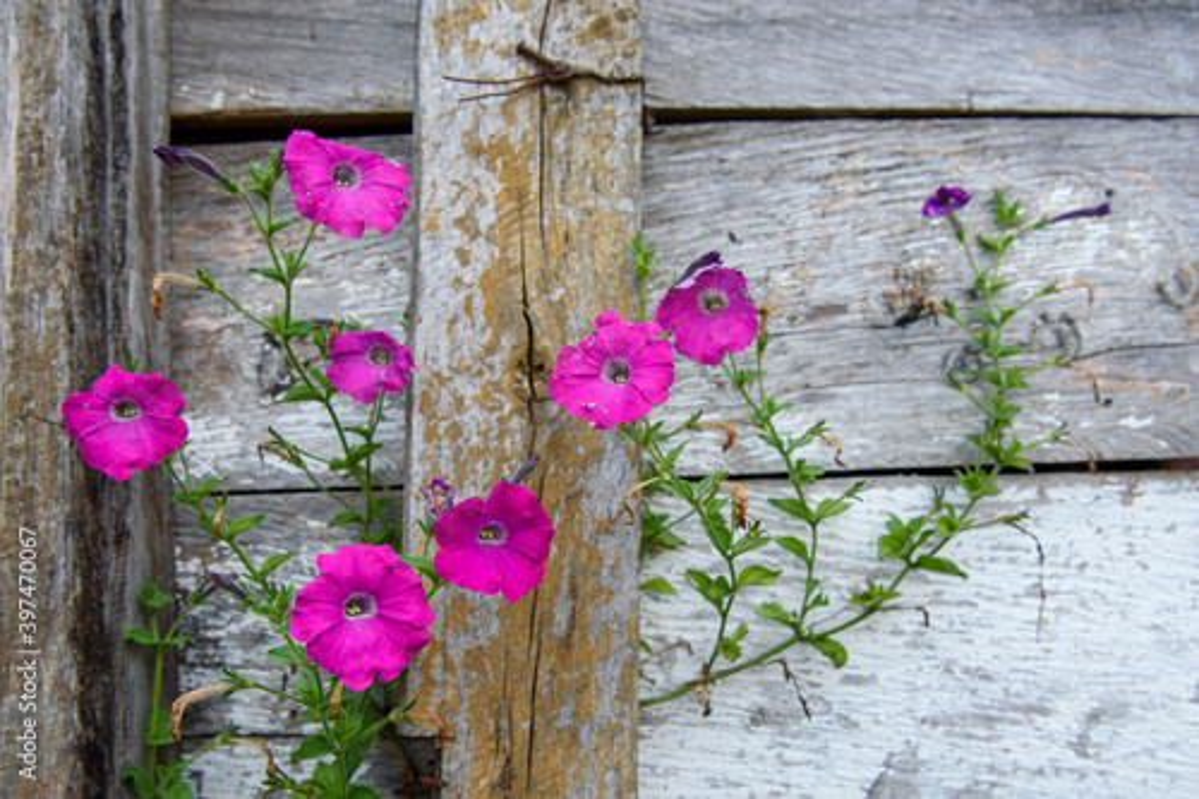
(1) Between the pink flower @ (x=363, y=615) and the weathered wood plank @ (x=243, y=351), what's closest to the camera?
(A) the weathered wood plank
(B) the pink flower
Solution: B
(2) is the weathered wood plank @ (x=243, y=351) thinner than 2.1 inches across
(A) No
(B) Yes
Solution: A
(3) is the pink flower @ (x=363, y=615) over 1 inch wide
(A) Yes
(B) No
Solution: A
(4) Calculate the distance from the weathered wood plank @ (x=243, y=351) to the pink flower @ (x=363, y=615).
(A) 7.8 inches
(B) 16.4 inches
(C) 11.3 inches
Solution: A
